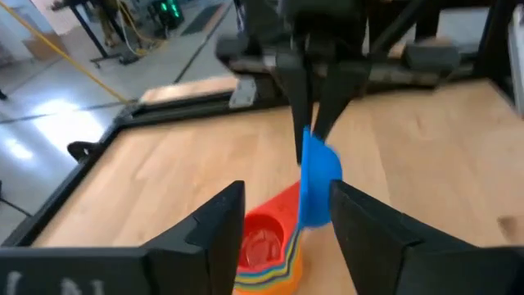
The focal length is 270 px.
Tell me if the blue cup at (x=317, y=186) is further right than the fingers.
yes

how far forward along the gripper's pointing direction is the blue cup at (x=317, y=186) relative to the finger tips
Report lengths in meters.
0.029m

